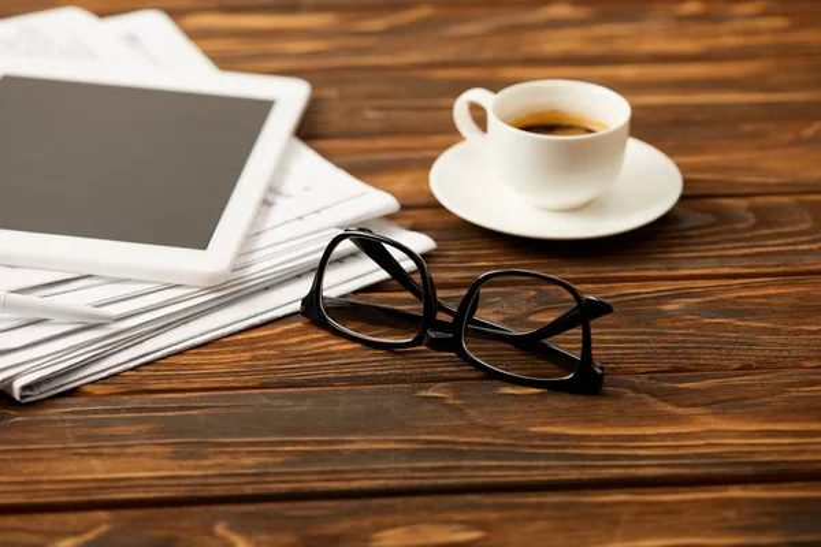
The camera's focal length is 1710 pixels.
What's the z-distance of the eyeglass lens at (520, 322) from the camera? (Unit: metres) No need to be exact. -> ~0.83 m
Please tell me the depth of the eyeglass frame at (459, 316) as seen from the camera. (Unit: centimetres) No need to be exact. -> ~79 cm
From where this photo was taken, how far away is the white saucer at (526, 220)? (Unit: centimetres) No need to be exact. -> ~89 cm
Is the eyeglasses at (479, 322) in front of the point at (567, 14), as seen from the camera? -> Yes
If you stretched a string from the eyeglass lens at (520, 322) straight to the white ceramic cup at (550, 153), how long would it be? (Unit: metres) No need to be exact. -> ~0.09 m
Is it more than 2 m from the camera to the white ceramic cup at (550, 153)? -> No
